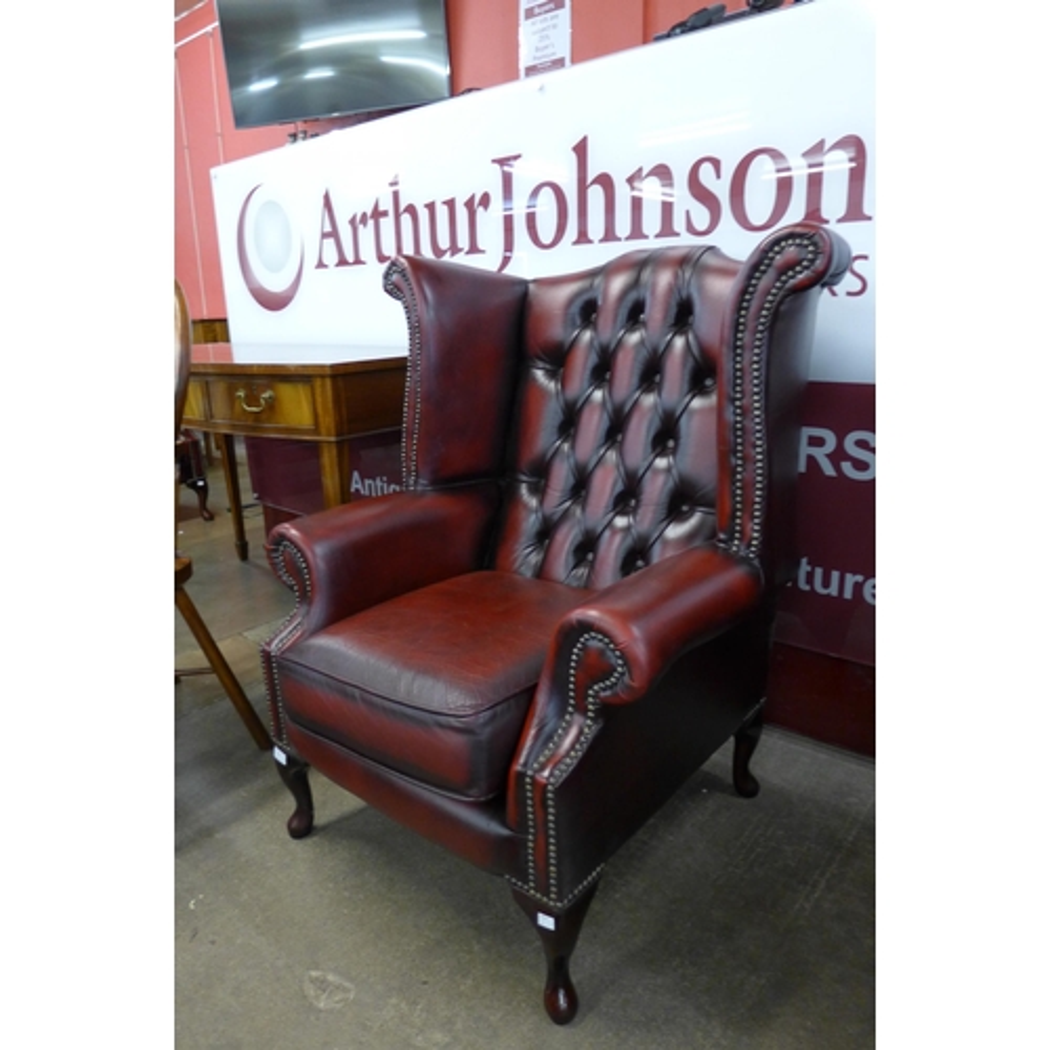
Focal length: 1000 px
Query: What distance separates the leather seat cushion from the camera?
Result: From the viewpoint of this photo, the leather seat cushion is 1.46 meters away.
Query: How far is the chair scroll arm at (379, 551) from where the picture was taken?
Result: The z-distance from the camera to the chair scroll arm at (379, 551) is 1.76 meters.
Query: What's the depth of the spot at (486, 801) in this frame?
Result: From the lens, the spot at (486, 801) is about 1.43 meters away.
